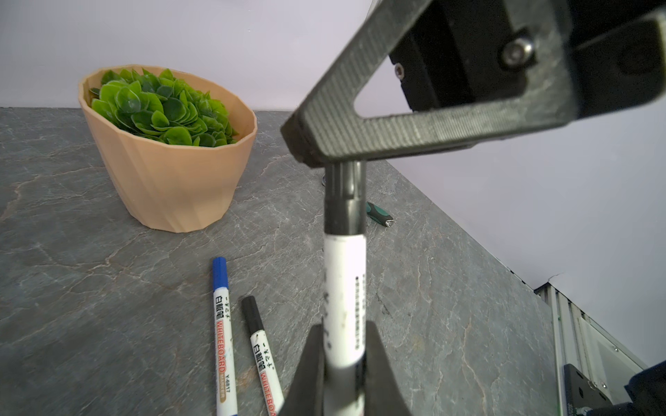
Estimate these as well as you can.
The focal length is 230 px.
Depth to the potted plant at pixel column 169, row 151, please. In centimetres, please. 18.1
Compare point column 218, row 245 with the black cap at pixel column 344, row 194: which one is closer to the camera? black cap at pixel column 344, row 194
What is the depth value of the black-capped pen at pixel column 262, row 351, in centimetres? 20.9
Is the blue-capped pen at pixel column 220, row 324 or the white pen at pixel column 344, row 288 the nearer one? white pen
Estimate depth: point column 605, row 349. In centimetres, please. 45.9
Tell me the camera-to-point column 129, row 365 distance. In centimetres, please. 17.9
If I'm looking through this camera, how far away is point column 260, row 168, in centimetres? 39.8
